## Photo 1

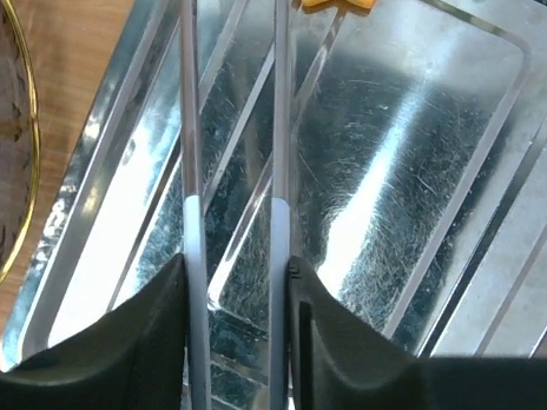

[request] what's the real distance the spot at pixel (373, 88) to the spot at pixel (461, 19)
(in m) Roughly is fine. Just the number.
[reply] 0.05
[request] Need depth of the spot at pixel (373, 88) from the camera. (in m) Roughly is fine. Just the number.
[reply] 0.23
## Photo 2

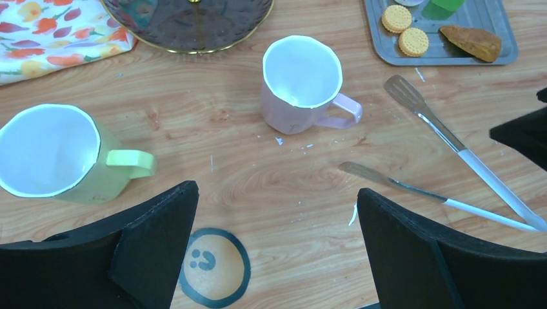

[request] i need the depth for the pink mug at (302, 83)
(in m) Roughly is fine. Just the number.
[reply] 0.35
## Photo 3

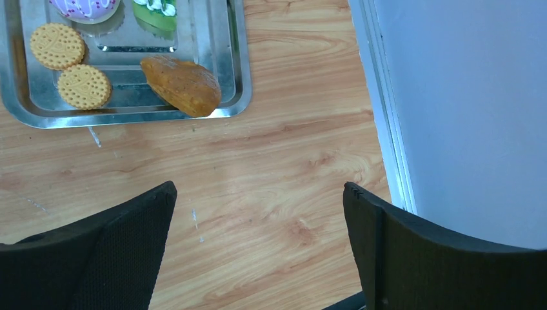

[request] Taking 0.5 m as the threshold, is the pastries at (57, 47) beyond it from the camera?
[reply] no
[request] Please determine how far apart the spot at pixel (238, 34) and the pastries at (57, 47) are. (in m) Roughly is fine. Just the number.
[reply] 0.20
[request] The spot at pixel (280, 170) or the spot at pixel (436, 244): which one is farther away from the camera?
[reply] spot at pixel (280, 170)
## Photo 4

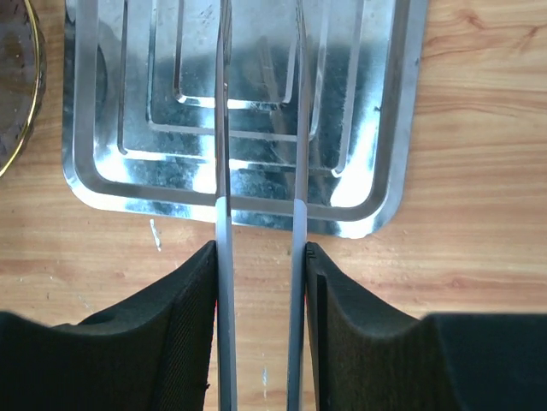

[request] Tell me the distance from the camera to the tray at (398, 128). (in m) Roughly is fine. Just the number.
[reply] 0.25
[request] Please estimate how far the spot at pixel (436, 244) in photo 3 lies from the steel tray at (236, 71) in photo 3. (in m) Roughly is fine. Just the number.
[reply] 0.33
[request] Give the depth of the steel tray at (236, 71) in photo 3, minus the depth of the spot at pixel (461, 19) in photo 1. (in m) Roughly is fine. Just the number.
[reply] 0.13
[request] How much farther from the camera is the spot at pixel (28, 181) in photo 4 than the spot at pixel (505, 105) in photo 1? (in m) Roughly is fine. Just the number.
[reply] 0.08
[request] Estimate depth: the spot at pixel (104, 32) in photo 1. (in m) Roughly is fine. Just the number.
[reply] 0.24
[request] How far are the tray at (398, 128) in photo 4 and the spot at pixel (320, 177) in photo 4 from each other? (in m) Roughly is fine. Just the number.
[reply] 0.06
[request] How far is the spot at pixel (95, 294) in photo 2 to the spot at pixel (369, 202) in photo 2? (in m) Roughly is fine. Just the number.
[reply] 0.11
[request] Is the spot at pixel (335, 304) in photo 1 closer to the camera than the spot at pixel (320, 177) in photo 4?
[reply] yes
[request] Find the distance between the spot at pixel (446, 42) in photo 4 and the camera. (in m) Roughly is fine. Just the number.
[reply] 0.25
